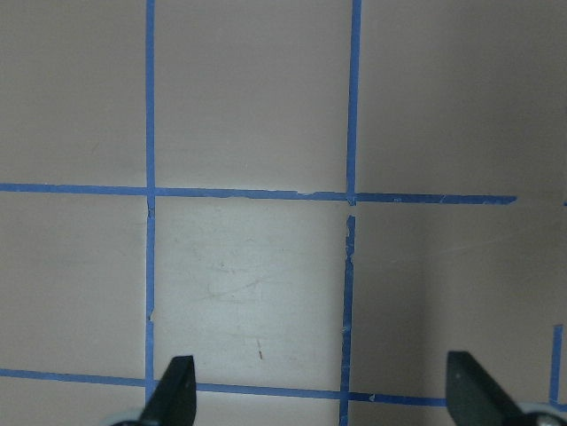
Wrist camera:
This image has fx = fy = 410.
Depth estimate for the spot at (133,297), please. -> 19.9in
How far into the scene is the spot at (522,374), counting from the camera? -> 18.7in
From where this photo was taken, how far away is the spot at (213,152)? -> 19.2in
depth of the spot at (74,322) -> 20.2in
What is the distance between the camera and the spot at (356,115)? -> 18.6in
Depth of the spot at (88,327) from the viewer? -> 20.2in
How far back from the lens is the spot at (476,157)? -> 18.3in
